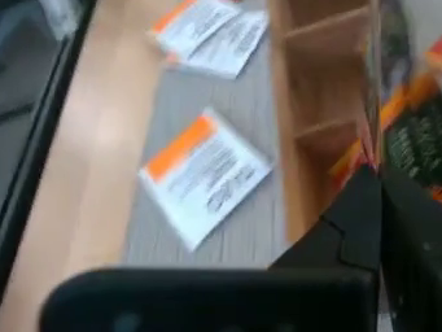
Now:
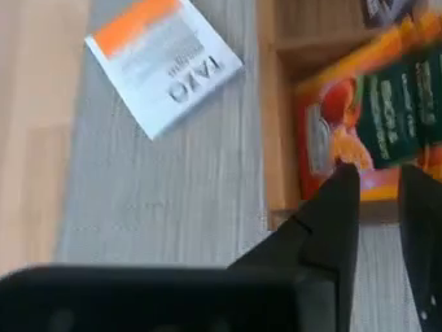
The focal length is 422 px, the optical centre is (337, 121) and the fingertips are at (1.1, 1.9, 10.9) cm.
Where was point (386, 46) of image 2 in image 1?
[387, 114]
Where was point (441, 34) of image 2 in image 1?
[429, 91]
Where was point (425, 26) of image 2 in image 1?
[416, 89]
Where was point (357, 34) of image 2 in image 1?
[366, 115]
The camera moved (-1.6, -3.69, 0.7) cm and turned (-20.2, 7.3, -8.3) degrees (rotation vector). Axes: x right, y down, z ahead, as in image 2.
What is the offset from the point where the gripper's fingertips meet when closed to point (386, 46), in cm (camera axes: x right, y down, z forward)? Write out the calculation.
Match in image 1: (387, 114)
Lens distortion: small
With the camera's turn undone = (387, 114) rotated by (20.2, -7.3, 8.3) degrees = (346, -37)
Shift in y = -37 - 46 = -83 px
Pixels from centre = -37 - 121 = -158 px
Depth = (focal length · move down - pixels from centre · move ahead) / shift = (422 · (-3.69) - (-158) · 0.7) / (-83) = (-1557.18 - (-110.6)) / (-83) = -1446.58 / (-83) = 17.4 cm
Right of the camera = (x - centre x) · depth / focal length = (386 - 337) · 17.4 / 422 = 2.0 cm
Down from the camera = (y - centre y) · depth / focal length = (46 - 121) · 17.4 / 422 = -3.1 cm
From the fingertips = (right, down, depth) - fingertips = (2.0, -3.1, 17.4) - (1.1, 1.9, 10.9) = (0.9, -5.0, 6.5) cm
Between the fingers? no
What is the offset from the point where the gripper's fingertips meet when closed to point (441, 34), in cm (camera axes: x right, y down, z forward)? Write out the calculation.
Match in image 1: (429, 91)
Lens distortion: small
With the camera's turn undone = (429, 91) rotated by (20.2, -7.3, 8.3) degrees = (394, -55)
Shift in y = -55 - 34 = -89 px
Pixels from centre = -55 - 121 = -176 px
Depth = (focal length · move down - pixels from centre · move ahead) / shift = (422 · (-3.69) - (-176) · 0.7) / (-89) = (-1557.18 - (-123.2)) / (-89) = -1433.98 / (-89) = 16.1 cm
Right of the camera = (x - centre x) · depth / focal length = (441 - 337) · 16.1 / 422 = 4.0 cm
Down from the camera = (y - centre y) · depth / focal length = (34 - 121) · 16.1 / 422 = -3.3 cm
From the fingertips = (right, down, depth) - fingertips = (4.0, -3.3, 16.1) - (1.1, 1.9, 10.9) = (2.9, -5.2, 5.2) cm
Between the fingers? no
